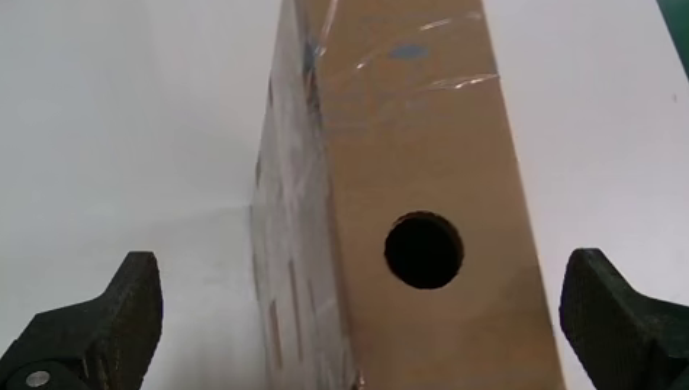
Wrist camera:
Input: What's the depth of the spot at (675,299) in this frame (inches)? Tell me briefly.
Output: From the lens, the spot at (675,299) is about 16.2 in away.
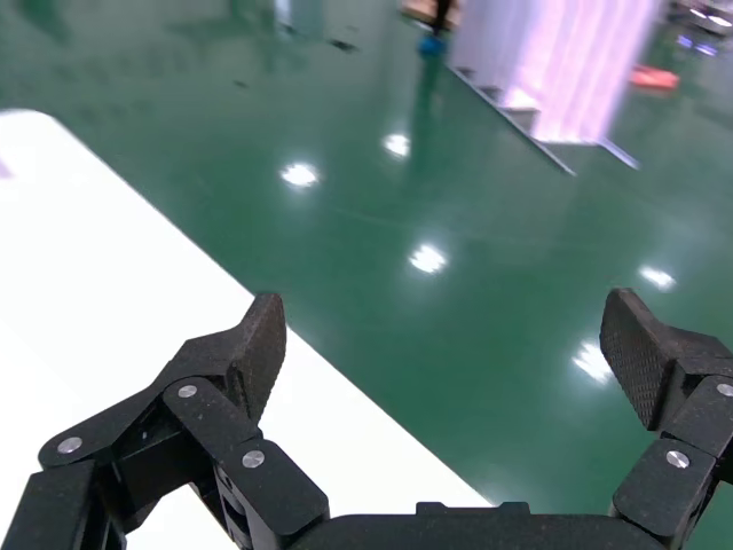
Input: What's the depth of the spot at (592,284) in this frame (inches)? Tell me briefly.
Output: From the lens, the spot at (592,284) is about 27.5 in away.
